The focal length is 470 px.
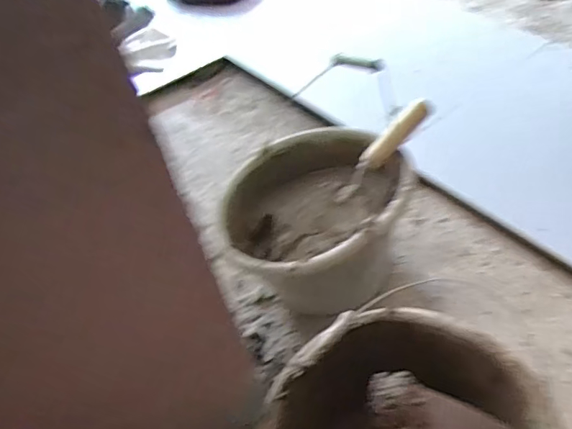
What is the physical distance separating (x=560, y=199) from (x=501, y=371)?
20.95 inches

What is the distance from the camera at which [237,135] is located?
1.147 meters

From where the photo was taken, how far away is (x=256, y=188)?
2.457ft

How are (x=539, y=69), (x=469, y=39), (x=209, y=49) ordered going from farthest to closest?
(x=209, y=49) > (x=469, y=39) > (x=539, y=69)

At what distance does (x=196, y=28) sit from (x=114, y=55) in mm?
1364

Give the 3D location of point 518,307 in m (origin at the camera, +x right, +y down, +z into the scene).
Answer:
(0.365, 0.147, 0.719)

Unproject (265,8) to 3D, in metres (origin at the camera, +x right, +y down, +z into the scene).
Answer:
(-0.064, -0.665, 1.540)

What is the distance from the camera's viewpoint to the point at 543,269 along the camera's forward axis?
2.496 feet

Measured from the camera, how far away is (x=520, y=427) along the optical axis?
44.7cm

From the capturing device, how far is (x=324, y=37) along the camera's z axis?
1.389 meters

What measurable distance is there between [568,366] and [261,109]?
85.7 cm

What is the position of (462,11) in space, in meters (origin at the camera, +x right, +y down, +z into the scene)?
(0.529, -0.608, 1.382)

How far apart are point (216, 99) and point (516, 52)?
776 millimetres

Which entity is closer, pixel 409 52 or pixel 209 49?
pixel 409 52

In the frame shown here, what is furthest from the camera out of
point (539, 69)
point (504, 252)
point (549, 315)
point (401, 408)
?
point (539, 69)

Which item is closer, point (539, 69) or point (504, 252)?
point (504, 252)

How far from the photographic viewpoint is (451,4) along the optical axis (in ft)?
4.753

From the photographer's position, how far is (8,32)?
16.2 centimetres

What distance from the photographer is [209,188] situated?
3.381 ft

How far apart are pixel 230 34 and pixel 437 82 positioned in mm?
687

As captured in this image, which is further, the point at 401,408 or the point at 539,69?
the point at 539,69

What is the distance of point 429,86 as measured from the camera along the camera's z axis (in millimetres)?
1105

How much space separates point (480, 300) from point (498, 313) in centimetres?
3.2
